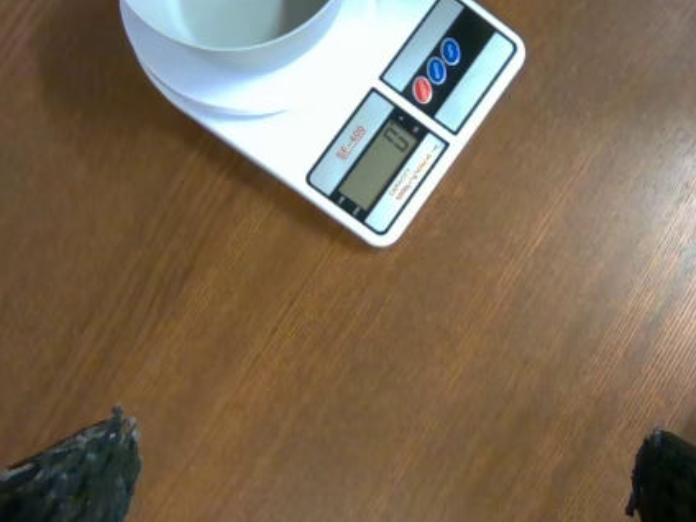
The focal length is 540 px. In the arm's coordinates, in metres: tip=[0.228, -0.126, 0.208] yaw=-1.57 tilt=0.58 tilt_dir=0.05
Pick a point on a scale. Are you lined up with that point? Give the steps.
Scale: pixel (355, 120)
Spot straight below the gripper: (402, 369)
Gap right in the image ≈ -0.029 m
Gap up in the image ≈ 0.141 m
Image right, in the arm's axes = (cos(yaw), sin(yaw)) = (cos(-1.57), sin(-1.57)) = (0.001, -1.000)
Image up, in the arm's axes = (-sin(yaw), cos(yaw)) = (1.000, 0.001)
Move = gap right × image right + gap up × image up = -0.029 × (0.001, -1.000) + 0.141 × (1.000, 0.001) = (0.141, 0.029) m
New position = tip + move = (0.228, -0.126) + (0.141, 0.029) = (0.369, -0.097) m
Distance to move = √(0.141² + 0.029²) = 0.144 m
Lined up (within 0.02 m)? 0.144 ≥ 0.02, so no
